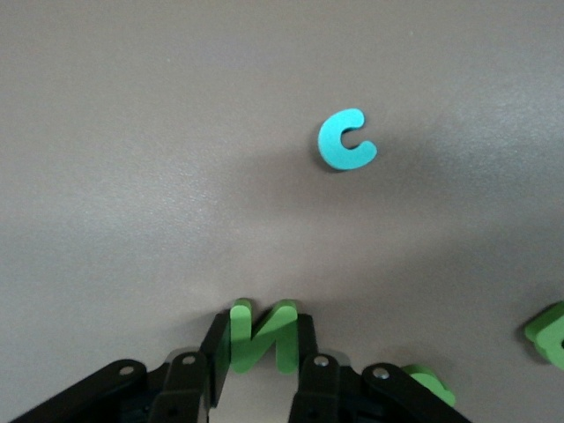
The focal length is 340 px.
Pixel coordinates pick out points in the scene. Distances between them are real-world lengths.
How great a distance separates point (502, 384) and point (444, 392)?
30 mm

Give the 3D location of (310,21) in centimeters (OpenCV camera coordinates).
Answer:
(1.1, -8.4, 14.8)

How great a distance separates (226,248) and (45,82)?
11.3 centimetres

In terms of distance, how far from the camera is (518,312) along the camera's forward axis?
15.3 cm

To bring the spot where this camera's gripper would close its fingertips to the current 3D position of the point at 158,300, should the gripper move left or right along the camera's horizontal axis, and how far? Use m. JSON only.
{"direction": "left", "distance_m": 0.050}

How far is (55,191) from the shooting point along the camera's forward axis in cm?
16.0

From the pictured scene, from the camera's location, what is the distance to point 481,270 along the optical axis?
15.2 cm

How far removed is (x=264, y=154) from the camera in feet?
0.503

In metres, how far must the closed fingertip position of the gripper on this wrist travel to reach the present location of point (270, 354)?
0.007

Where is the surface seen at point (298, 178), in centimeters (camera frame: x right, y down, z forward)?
(0.6, -1.6, 15.3)

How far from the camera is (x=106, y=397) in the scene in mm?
97

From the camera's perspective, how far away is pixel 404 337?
0.156 m

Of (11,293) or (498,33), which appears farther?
(11,293)

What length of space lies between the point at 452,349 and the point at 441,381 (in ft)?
0.050

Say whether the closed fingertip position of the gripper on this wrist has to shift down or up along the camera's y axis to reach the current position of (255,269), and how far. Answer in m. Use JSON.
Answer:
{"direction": "up", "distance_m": 0.037}

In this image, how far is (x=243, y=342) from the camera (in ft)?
0.485

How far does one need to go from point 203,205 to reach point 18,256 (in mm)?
94

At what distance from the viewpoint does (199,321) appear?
161 millimetres

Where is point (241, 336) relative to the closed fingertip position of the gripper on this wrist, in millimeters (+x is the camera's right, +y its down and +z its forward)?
(-9, -10, -17)

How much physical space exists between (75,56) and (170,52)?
0.044 meters

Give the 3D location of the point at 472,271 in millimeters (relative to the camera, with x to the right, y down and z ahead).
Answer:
(84, 25, 152)

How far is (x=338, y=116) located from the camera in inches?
5.65

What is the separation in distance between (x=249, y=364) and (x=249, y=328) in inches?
0.65
